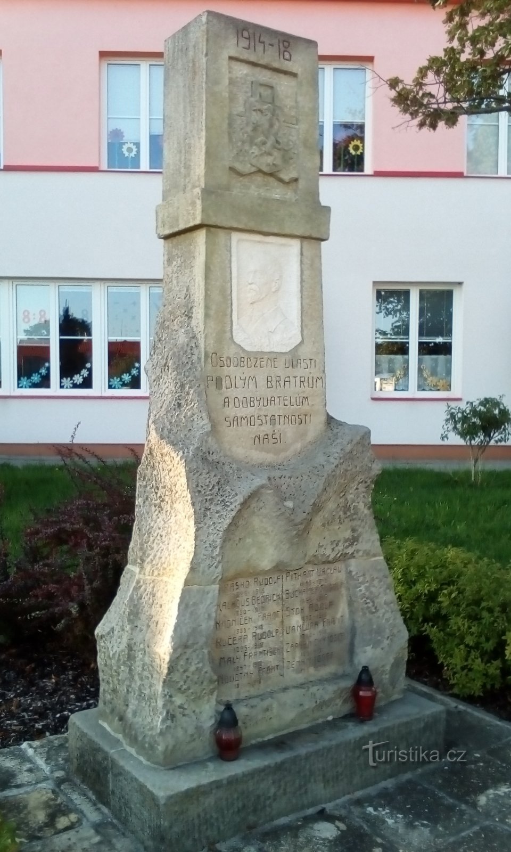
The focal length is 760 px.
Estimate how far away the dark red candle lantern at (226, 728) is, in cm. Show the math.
Edges: (224, 704), (235, 760)
True span: about 21.4 cm
Span in pixels = sqrt((235 - 224)^2 + (760 - 704)^2) = 57 px
Depth = focal length * true span / span in pixels = 760 * 21.4 / 57 = 285.3 cm
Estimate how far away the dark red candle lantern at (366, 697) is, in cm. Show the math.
Edges: (362, 666), (370, 720)
True span: about 23.4 cm
Span in pixels = sqrt((370 - 362)^2 + (720 - 666)^2) = 55 px
Depth = focal length * true span / span in pixels = 760 * 23.4 / 55 = 323.3 cm
